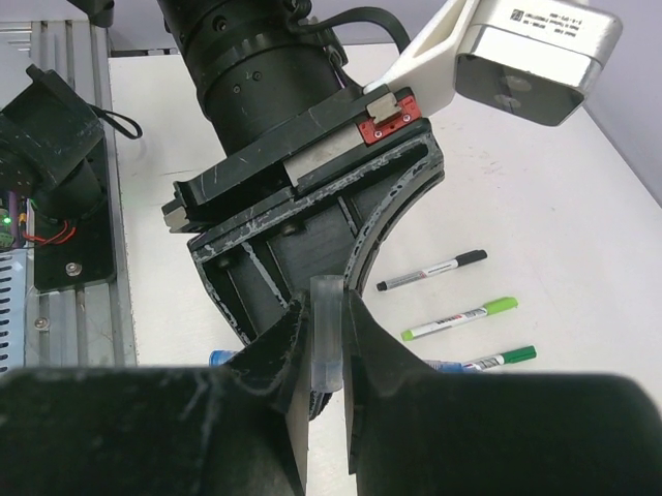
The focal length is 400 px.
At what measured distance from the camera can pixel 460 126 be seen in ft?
1.906

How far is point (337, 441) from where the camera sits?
1.174ft

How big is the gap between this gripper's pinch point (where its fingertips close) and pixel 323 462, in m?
0.260

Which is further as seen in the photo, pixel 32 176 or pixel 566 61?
pixel 32 176

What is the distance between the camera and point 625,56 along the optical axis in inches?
23.96

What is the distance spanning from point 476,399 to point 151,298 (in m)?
0.407

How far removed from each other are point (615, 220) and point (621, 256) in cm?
5.9

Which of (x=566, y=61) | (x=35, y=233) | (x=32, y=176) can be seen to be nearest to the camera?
(x=566, y=61)

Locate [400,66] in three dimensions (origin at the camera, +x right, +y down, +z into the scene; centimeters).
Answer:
(2.1, -5.8, 12.5)

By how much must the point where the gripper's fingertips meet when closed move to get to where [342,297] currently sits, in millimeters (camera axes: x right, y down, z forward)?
(5, -2, -12)

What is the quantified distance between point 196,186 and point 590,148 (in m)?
0.653

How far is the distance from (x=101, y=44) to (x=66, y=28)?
0.058 m

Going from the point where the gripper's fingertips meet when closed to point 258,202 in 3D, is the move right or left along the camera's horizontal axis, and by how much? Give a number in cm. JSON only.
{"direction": "left", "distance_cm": 2.7}

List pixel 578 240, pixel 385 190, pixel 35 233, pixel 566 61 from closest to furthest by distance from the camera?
pixel 566 61 → pixel 385 190 → pixel 35 233 → pixel 578 240

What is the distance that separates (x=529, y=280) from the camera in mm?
473

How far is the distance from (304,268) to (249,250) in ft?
0.072

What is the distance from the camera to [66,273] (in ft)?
1.261

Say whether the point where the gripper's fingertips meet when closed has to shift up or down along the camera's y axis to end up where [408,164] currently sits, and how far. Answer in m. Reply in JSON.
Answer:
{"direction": "up", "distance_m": 0.048}

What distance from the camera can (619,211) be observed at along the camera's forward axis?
1.816 feet

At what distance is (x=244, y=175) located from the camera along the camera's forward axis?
13.9 cm

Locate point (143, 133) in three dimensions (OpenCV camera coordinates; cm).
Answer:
(-23.0, -14.2, 48.5)

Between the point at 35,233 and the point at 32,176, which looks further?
the point at 35,233

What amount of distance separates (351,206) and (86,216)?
36.8 centimetres

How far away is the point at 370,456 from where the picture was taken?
6.4 cm

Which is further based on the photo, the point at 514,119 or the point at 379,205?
the point at 514,119

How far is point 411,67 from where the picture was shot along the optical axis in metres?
0.125

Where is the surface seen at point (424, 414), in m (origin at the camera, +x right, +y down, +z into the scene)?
(0.008, 0.014, 0.035)
